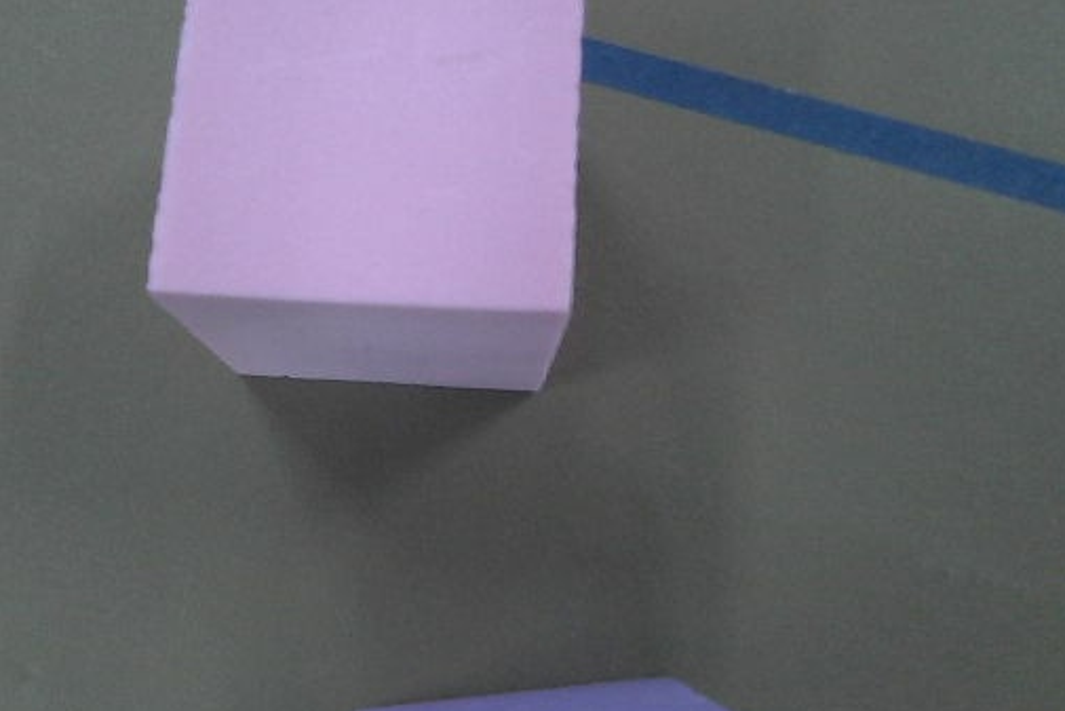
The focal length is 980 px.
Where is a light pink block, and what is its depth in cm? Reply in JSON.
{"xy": [368, 216], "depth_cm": 14.4}
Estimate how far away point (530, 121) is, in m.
0.145
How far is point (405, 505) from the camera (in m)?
0.198
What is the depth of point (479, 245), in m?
0.142
